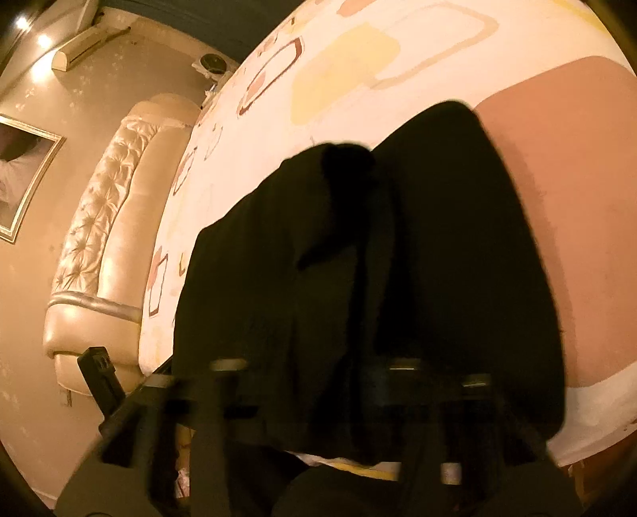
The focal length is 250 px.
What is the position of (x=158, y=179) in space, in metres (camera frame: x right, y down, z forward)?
(-0.929, -0.454, 1.155)

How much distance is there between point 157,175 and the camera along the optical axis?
116.0cm

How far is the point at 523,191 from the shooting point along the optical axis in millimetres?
90

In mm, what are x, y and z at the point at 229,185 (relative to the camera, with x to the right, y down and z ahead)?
(-155, -124, 395)

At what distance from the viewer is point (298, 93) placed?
311 mm

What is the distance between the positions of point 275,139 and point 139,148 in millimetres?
1463

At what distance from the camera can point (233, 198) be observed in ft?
1.18

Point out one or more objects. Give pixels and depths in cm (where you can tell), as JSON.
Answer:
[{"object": "cream tufted headboard", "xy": [108, 223], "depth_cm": 93.0}, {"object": "pants", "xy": [358, 278]}]

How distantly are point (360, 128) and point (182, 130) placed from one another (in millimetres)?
1686

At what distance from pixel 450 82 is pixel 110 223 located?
1439 mm

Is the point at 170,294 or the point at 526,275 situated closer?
the point at 526,275

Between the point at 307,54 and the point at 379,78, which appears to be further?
the point at 307,54

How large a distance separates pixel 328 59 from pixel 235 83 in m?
0.90

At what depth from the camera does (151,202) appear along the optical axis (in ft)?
3.59

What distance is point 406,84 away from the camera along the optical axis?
0.16 m

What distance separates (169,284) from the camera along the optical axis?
1.936 ft

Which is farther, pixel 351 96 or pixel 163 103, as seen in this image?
pixel 163 103

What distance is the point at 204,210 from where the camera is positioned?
0.49 m
